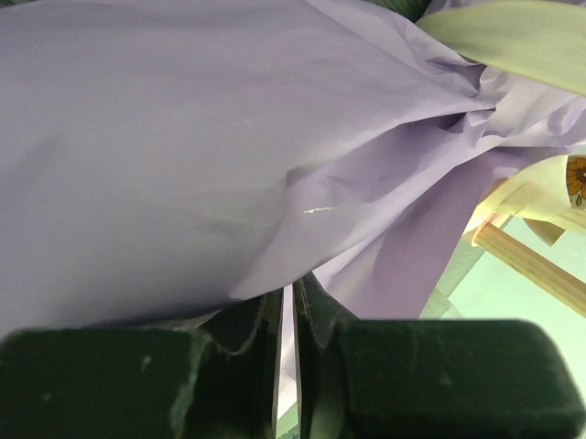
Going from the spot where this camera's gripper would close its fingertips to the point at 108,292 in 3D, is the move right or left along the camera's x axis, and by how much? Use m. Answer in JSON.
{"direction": "left", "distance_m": 0.039}

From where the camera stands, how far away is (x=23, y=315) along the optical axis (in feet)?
0.253

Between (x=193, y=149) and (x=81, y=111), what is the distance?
0.076ft

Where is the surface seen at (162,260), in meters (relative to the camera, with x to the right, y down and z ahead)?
(-0.031, 0.009, 0.084)

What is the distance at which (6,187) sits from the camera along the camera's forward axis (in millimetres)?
71

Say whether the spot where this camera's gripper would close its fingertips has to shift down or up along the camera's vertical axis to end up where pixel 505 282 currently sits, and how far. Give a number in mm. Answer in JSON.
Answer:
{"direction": "down", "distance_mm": 118}

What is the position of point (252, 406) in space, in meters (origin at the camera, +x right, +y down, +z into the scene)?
(-0.007, 0.032, 0.061)

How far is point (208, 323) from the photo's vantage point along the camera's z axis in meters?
0.081

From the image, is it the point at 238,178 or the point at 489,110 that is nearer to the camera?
the point at 238,178

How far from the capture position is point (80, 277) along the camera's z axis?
79mm

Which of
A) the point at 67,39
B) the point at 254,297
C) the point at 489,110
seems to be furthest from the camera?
the point at 489,110

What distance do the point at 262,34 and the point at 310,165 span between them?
3.6cm

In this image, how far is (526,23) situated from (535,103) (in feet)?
0.107

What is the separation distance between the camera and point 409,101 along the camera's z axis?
0.357ft

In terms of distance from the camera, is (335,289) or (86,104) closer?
(86,104)

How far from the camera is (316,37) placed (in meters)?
0.098

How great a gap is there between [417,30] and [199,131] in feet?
0.297

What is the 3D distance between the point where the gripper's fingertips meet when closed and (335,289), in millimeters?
46

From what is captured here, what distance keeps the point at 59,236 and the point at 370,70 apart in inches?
3.57

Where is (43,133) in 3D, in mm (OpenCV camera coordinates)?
(-50, -17, 71)

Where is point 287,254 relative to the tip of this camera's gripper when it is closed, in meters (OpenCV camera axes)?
(0.002, -0.008, -0.040)

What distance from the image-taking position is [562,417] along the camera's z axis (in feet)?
0.096

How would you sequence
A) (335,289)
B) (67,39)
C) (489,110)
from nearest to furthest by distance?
(67,39) < (489,110) < (335,289)

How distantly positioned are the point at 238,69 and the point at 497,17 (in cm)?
10.4

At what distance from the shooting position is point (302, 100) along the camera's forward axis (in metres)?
0.093

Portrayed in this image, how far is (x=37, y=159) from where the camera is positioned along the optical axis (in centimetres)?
7.1

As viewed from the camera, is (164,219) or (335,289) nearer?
(164,219)
